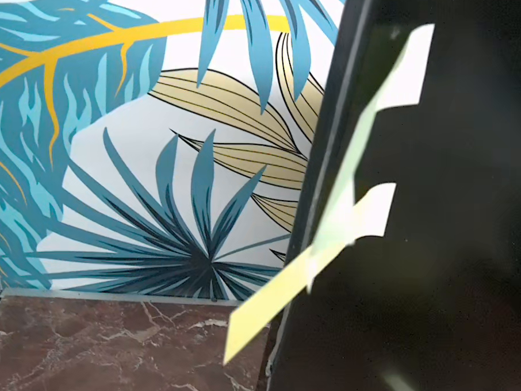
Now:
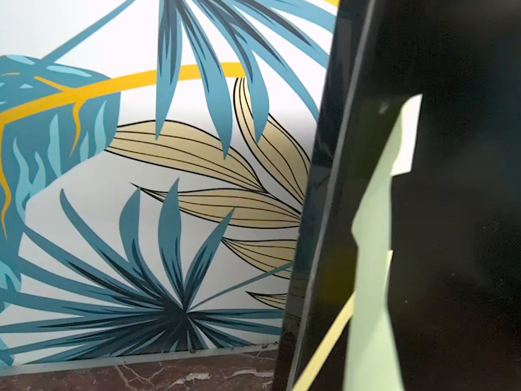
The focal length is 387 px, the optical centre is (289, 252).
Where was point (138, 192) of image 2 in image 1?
[176, 139]
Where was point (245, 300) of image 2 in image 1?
[268, 257]
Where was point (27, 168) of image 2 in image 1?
[76, 103]
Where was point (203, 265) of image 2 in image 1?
[231, 218]
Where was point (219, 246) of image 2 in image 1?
[249, 201]
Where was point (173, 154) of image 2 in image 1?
[212, 105]
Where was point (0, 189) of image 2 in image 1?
[50, 121]
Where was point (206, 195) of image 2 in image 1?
[240, 149]
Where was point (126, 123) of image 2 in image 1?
[170, 68]
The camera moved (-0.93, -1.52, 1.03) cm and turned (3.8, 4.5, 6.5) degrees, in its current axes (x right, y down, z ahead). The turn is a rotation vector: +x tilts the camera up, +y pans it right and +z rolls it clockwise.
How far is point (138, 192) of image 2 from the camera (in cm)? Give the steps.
Same point in image 1: (176, 139)
Lens distortion: small, but non-square pixels can throw off triangulation
Estimated depth ~ 48.7 cm
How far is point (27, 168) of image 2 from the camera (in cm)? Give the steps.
Same point in image 1: (76, 103)
Lens distortion: small, but non-square pixels can throw off triangulation
Estimated depth ~ 44.1 cm
